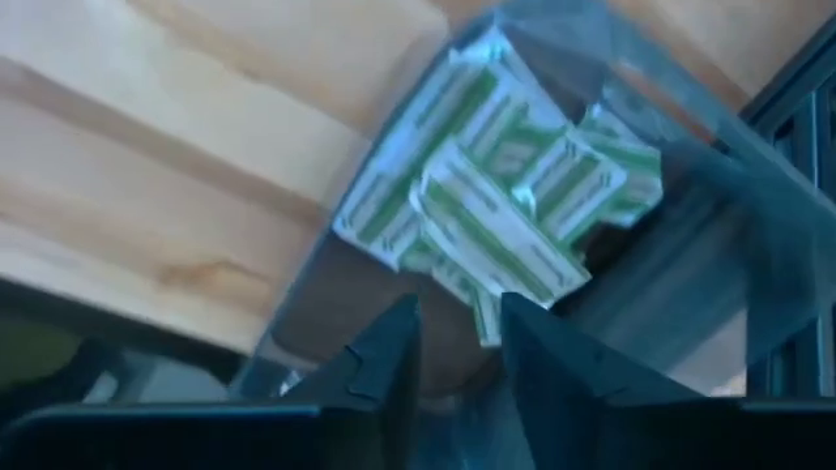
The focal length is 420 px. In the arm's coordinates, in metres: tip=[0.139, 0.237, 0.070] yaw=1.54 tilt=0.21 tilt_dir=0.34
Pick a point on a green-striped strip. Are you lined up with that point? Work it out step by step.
Green-striped strip: at (442, 197)
Where the gripper would land: (441, 188)
Error right in the image ≈ 0.001 m
Error up in the image ≈ -0.004 m
Image right, in the arm's axes = (cos(yaw), sin(yaw)) = (cos(1.54), sin(1.54)) = (0.031, 1.000)
Image up, in the arm's axes = (-sin(yaw), cos(yaw)) = (-1.000, 0.031)
Move = error right * image right + error up * image up = 0.001 * (0.031, 1.000) + (-0.004) * (-1.000, 0.031) = (0.004, 0.001) m
Target = tip + move = (0.139, 0.237) + (0.004, 0.001) = (0.143, 0.238) m
Length of the move = sqrt(0.004^2 + 0.001^2) = 0.004 m
Lined up (within 0.02 m)? 0.004 < 0.02, so yes
